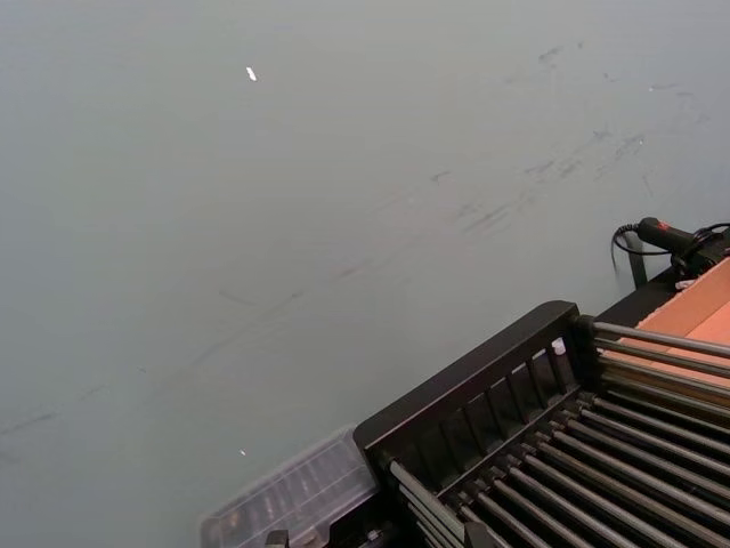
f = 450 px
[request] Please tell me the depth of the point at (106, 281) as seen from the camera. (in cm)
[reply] 38.5 centimetres
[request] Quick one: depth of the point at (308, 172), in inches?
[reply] 16.0 inches
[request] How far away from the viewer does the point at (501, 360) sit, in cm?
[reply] 37.8 centimetres
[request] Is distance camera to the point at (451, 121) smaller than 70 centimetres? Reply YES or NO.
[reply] YES
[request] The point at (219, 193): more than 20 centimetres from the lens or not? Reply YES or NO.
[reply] YES
